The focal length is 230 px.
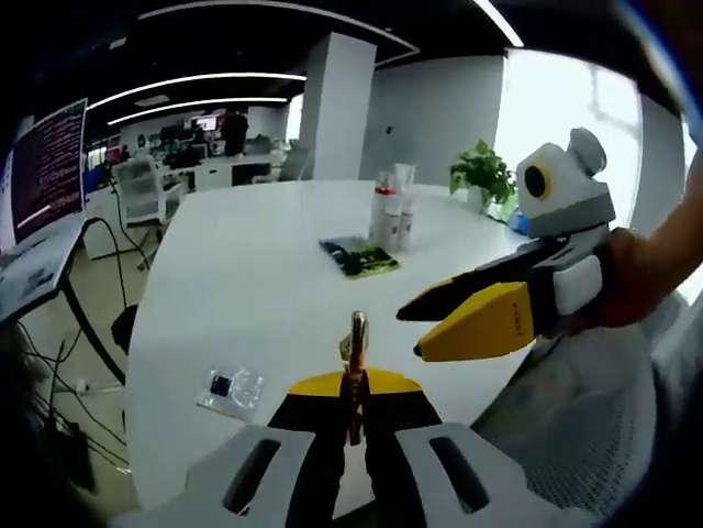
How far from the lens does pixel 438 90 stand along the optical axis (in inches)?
94.54

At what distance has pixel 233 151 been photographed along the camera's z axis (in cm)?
297.1

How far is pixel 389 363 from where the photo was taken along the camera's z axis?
0.251m

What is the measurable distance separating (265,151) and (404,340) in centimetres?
374.3

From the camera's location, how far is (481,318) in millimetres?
77

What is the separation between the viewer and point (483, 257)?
0.547 m

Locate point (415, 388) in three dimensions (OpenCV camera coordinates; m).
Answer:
(0.024, 0.050, 0.082)

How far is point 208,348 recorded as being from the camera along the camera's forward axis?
0.226 metres

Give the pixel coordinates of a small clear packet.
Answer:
[231,391]

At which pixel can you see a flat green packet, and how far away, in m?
[360, 259], 0.450 m

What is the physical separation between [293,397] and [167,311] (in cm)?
31.0

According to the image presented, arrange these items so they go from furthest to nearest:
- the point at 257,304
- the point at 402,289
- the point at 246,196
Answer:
1. the point at 246,196
2. the point at 402,289
3. the point at 257,304

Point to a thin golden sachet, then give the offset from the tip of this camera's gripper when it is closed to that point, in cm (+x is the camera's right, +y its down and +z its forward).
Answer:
[357, 352], offset (0.3, -0.9, -2.1)

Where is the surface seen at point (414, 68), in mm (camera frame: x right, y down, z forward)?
(917, -3021, 2581)

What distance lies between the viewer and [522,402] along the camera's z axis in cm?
19.2

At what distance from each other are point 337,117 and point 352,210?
8.348 feet

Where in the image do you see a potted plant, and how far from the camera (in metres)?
(483, 176), 0.988 metres

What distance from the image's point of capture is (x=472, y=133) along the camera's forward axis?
2.233 m

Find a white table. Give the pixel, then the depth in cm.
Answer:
(253,275), 37.0 cm

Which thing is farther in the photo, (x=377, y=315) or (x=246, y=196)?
(x=246, y=196)

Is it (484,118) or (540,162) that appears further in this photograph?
(484,118)

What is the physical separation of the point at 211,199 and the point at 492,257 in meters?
0.982
